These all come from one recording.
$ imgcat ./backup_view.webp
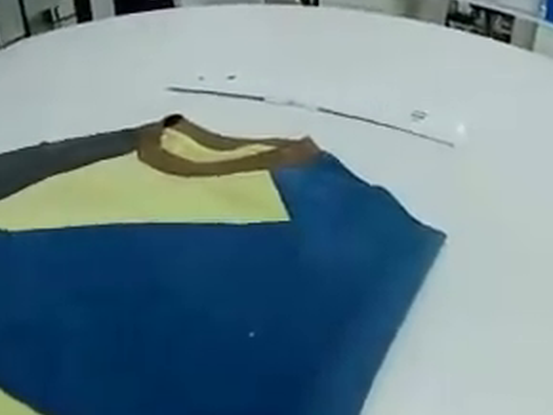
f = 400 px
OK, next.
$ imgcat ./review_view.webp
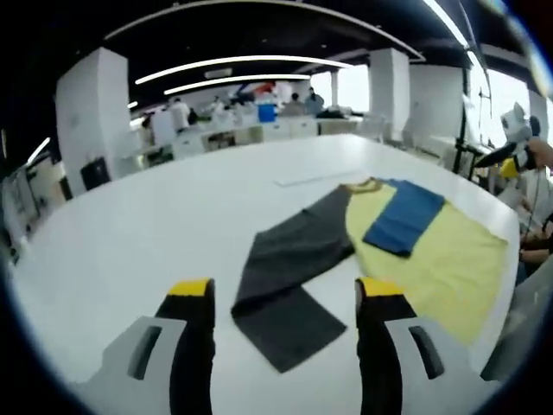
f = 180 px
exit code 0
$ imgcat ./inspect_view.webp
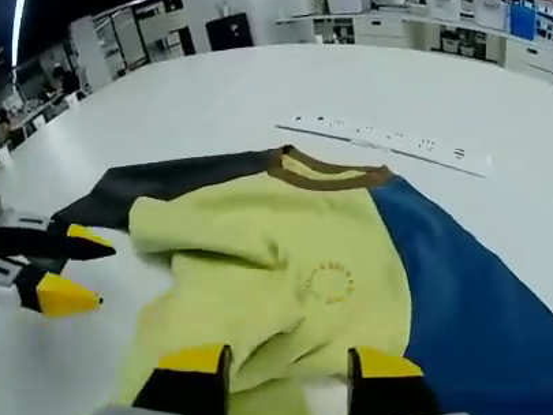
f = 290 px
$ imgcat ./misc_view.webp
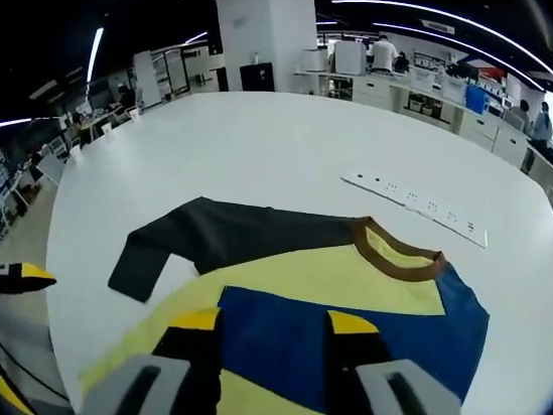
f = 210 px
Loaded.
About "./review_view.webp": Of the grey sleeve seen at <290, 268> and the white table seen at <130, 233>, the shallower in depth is the grey sleeve.
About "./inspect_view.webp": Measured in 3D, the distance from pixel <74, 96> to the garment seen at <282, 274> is 159 centimeters.
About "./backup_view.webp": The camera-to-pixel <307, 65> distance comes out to 46 centimeters.
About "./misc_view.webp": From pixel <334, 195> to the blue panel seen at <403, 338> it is 23 centimeters.
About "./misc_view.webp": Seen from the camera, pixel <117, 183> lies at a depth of 44 centimeters.
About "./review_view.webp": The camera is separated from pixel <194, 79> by 473 centimeters.
